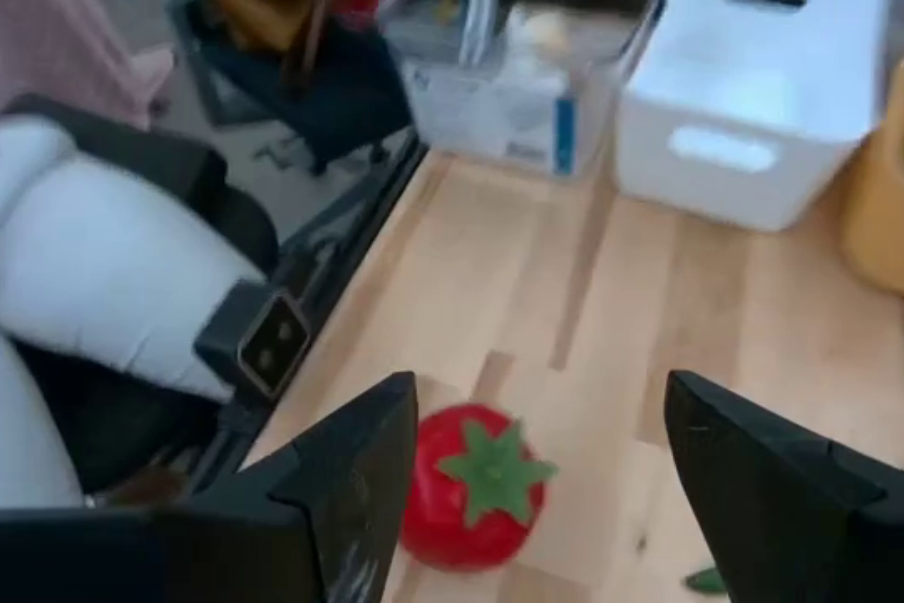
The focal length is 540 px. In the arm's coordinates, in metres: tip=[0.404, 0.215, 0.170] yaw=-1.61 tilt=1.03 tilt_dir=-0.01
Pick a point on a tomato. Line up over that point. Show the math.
Tomato: at (476, 499)
Going straight down, the gripper lands at: (538, 581)
Offset right in the image ≈ -0.024 m
Offset up in the image ≈ 0.015 m
Image right, in the arm's axes = (cos(yaw), sin(yaw)) = (cos(-1.61), sin(-1.61)) = (-0.039, -0.999)
Image up, in the arm's axes = (-sin(yaw), cos(yaw)) = (0.999, -0.039)
Move = offset right * image right + offset up * image up = -0.024 * (-0.039, -0.999) + 0.015 * (0.999, -0.039) = (0.016, 0.023) m
New position = tip + move = (0.404, 0.215) + (0.016, 0.023) = (0.420, 0.238) m
Distance to move = sqrt(0.016^2 + 0.023^2) = 0.028 m
Lined up to begin with (within 0.02 m)? 0.028 >= 0.02, so no
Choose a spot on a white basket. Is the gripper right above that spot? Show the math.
White basket: at (750, 92)
Going straight down, the gripper lands at: (538, 581)
Offset right in the image ≈ 0.187 m
Offset up in the image ≈ 0.352 m
Image right, in the arm's axes = (cos(yaw), sin(yaw)) = (cos(-1.61), sin(-1.61)) = (-0.039, -0.999)
Image up, in the arm's axes = (-sin(yaw), cos(yaw)) = (0.999, -0.039)
Move = offset right * image right + offset up * image up = 0.187 * (-0.039, -0.999) + 0.352 * (0.999, -0.039) = (0.344, -0.201) m
New position = tip + move = (0.404, 0.215) + (0.344, -0.201) = (0.748, 0.014) m
Distance to move = sqrt(0.344^2 + (-0.201)^2) = 0.398 m
Lined up (within 0.02 m)? 0.398 >= 0.02, so no
